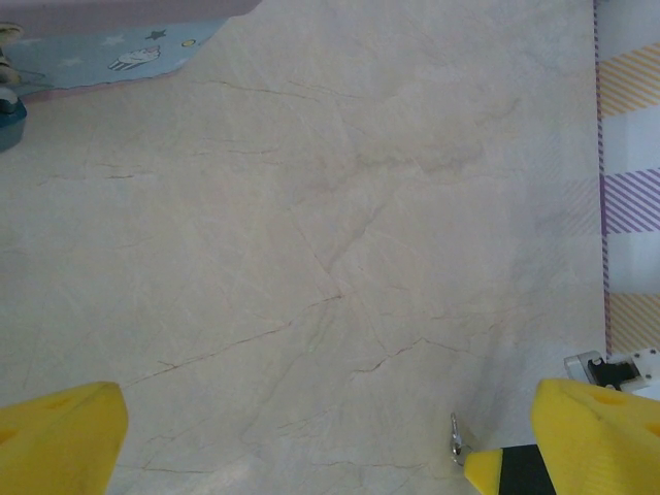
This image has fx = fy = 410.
Q: Tell me the distance between the camera and the key @ (454, 437).
A) 30 centimetres
B) 14 centimetres
A: A)
Q: Which is nearer to us in this shot, the surface at (134, 268) or the surface at (343, 360)?
A) the surface at (134, 268)
B) the surface at (343, 360)
A: A)
Q: Guess how far the surface at (232, 434) is from the lens.
A) 10 centimetres
B) 18 centimetres
A: B)
